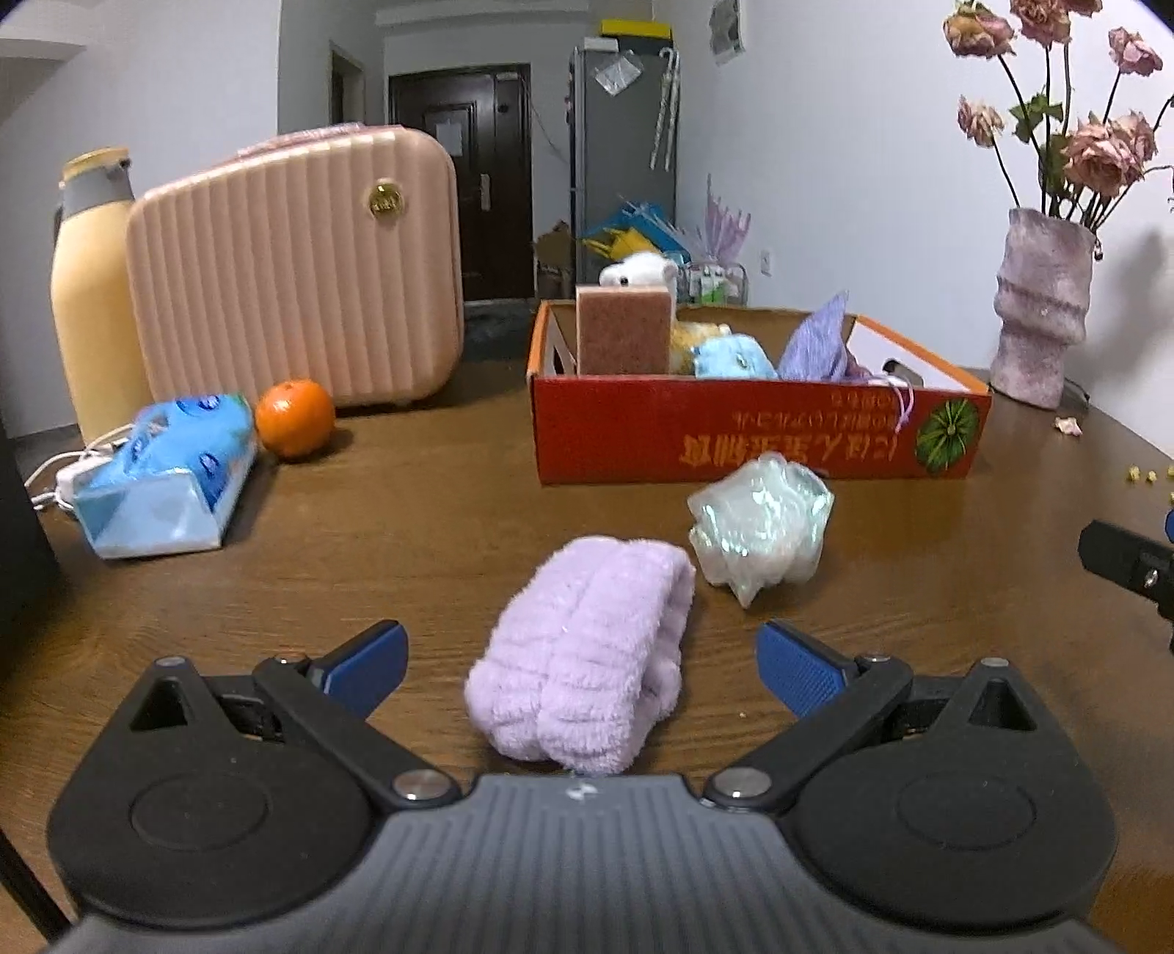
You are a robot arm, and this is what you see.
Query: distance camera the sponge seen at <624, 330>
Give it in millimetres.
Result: Roughly 393 mm.
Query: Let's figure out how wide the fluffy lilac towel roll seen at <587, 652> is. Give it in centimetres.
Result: Just about 6.7 cm.
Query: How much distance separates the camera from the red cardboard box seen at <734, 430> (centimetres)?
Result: Around 31.8 cm.
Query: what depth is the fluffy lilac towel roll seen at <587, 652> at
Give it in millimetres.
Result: 165 mm.
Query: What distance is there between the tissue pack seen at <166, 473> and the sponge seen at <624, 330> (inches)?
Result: Roughly 12.7 in.
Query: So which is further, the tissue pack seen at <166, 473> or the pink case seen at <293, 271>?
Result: The pink case is farther.
